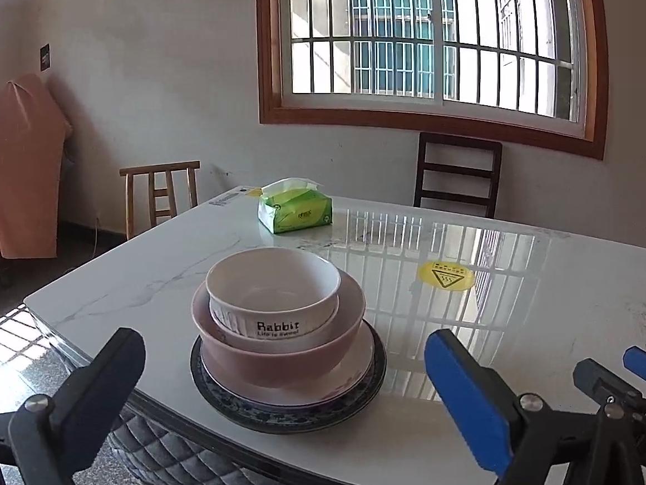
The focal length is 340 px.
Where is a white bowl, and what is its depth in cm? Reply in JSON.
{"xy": [272, 294], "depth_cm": 32.1}
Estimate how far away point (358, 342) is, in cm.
31.3
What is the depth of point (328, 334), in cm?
26.3
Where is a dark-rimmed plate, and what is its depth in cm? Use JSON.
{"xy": [289, 416], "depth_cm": 24.7}
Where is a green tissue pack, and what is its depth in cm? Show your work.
Pixel: (295, 211)
Edges: (288, 177), (298, 230)
Size in pixels = √((298 − 288)² + (230 − 177)²) = 54 px
Actual size ≈ 11.3 cm
Depth = focal length × actual size ÷ size in pixels = 340 × 11.3 ÷ 54 = 71.1 cm
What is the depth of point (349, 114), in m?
1.303
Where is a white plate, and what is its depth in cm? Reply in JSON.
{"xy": [344, 378], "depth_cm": 27.3}
